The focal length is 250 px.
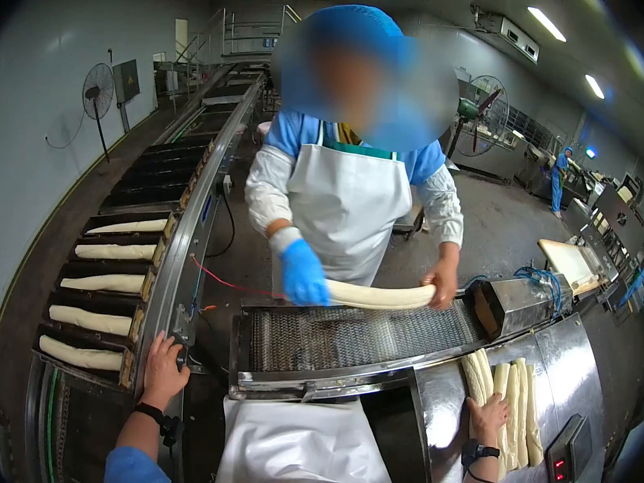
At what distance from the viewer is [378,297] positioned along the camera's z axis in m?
0.499

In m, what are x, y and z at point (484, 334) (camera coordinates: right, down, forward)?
(0.531, 0.289, 0.630)

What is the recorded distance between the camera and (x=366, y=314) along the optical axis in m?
0.645

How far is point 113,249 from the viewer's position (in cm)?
52.9

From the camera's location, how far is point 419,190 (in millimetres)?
642

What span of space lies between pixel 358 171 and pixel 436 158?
23.4cm

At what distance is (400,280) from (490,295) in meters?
1.146

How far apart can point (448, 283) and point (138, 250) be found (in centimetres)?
80.6

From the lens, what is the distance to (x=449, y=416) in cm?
45.0

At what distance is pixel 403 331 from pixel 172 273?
65.6cm

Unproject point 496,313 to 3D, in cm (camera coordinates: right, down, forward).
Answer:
(53.6, 21.0, 59.7)

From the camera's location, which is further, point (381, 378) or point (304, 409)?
point (381, 378)

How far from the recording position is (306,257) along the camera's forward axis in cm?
49.7

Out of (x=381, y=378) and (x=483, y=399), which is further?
(x=381, y=378)

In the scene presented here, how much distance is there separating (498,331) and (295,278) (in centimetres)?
63.5

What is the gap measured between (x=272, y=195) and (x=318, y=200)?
0.113 m

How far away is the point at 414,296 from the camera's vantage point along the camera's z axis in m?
0.498

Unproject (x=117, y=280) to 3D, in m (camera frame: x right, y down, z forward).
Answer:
(-0.504, 0.092, 0.453)

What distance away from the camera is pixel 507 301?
587mm

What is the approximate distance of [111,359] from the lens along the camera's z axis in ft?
1.082
